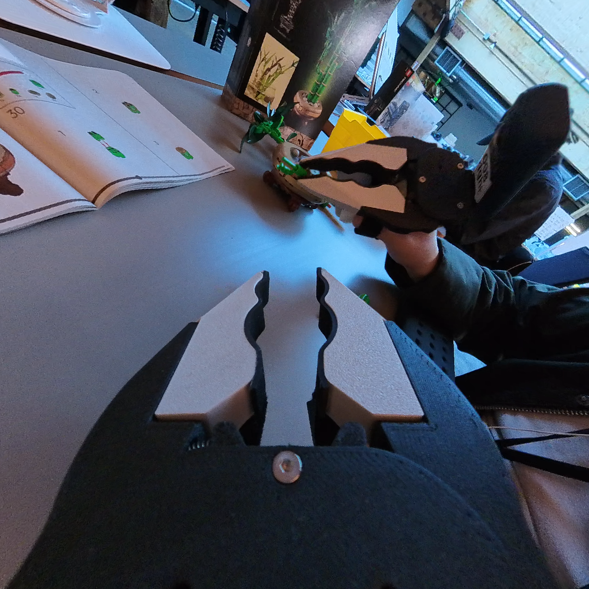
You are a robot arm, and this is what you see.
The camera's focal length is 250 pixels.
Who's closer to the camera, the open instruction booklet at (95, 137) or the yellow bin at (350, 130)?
the open instruction booklet
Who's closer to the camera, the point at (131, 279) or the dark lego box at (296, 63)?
the point at (131, 279)
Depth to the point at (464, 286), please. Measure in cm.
33.8 centimeters
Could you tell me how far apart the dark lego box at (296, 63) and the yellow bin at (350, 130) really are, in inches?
6.6 inches
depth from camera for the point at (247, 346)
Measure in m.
0.084 meters
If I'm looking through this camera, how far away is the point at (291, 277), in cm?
27.3 centimeters
